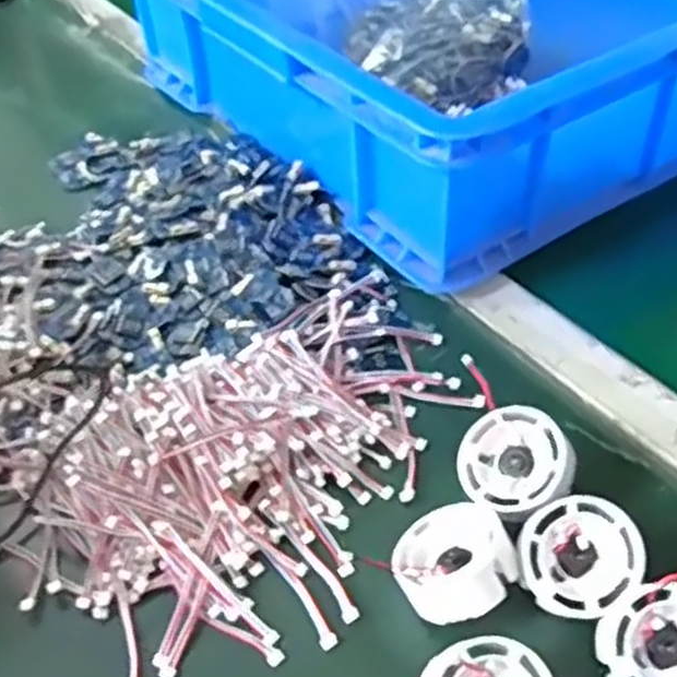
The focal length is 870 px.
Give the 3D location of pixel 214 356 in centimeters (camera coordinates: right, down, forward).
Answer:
(-7.3, 1.2, 52.1)

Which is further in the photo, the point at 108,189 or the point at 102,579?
the point at 108,189

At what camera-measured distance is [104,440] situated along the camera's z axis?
47.0 centimetres

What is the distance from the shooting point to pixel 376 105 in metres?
0.532

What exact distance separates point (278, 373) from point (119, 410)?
9.2cm

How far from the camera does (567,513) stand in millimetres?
396

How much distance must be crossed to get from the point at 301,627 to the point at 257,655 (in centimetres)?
2.5

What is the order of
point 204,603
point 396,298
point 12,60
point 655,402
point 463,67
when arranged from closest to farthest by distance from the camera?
point 204,603
point 655,402
point 396,298
point 463,67
point 12,60

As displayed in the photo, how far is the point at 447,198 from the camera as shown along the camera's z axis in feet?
1.666

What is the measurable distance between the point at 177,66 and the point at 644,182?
15.86 inches

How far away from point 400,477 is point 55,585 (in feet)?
0.608

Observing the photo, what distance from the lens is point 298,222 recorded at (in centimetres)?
60.6

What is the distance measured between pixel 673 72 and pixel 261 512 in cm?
38.6

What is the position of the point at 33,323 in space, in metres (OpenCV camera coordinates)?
(-0.190, -0.007, 0.550)

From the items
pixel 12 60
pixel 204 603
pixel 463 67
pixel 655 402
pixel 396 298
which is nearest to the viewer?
pixel 204 603

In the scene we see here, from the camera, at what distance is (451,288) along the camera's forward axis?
55.7 cm

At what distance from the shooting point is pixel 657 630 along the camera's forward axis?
362 mm

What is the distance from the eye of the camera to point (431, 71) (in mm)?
641

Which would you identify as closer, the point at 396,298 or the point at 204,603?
the point at 204,603

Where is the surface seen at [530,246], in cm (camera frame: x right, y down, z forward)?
(12.9, -6.0, 58.6)

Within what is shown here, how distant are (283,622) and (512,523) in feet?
0.400

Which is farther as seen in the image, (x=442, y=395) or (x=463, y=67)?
(x=463, y=67)

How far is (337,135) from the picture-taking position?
0.647 metres
